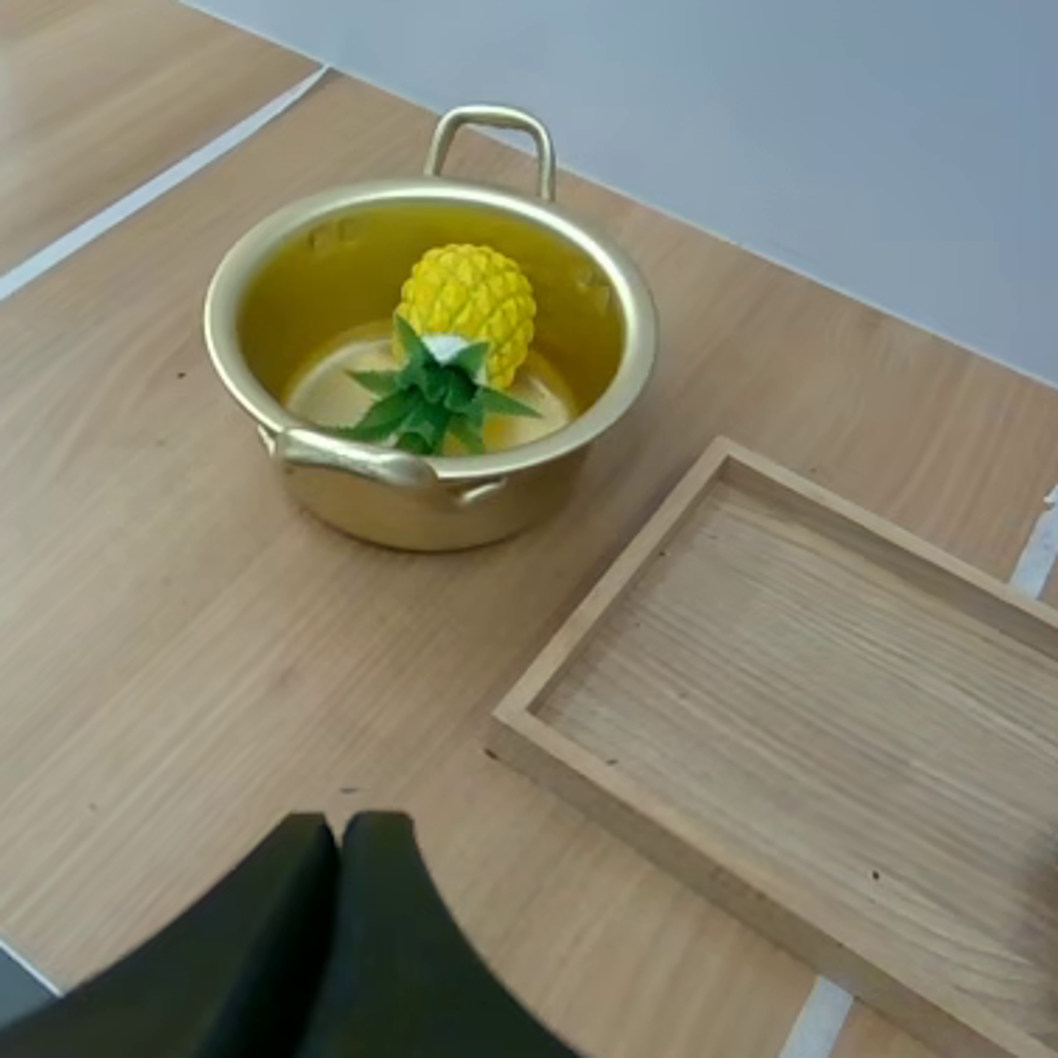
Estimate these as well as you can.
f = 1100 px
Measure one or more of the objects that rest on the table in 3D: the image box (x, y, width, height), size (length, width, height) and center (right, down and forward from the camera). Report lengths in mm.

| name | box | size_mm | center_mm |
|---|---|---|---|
| gold metal pot | [205, 107, 452, 443] | [170, 163, 90] | [-40, -66, 425] |

